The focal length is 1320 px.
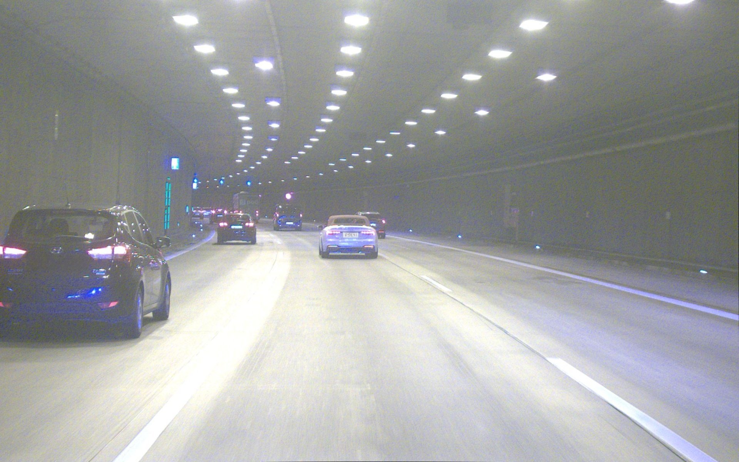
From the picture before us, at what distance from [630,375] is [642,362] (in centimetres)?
122

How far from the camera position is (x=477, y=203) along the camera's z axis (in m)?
75.8

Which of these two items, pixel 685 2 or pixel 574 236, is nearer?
pixel 685 2

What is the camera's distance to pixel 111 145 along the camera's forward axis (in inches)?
1476

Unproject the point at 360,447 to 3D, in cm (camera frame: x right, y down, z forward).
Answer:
(-4, 143, 856)

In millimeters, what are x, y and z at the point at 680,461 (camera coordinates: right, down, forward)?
(1946, 1446, 8187)

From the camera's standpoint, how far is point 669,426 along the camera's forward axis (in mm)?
9487

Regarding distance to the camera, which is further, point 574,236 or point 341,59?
point 574,236

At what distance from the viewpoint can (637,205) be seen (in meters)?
41.8

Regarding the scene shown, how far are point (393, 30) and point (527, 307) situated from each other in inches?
295

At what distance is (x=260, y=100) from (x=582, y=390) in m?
33.9

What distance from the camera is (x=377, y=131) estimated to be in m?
59.6

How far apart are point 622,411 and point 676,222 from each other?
28126mm

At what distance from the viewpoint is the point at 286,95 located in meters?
42.1

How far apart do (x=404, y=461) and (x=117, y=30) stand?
21.1 meters

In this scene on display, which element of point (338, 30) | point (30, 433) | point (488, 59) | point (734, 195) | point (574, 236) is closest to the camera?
point (30, 433)

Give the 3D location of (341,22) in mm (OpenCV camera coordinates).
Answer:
(-485, -3854, 25064)

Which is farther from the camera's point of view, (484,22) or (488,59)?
(488,59)

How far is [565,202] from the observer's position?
5321 cm

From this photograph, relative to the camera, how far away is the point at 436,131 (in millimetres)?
57578

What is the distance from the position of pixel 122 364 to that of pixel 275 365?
1.54 meters

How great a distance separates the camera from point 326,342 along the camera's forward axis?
1527 cm

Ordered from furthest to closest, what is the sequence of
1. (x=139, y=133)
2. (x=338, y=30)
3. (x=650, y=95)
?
(x=139, y=133)
(x=650, y=95)
(x=338, y=30)
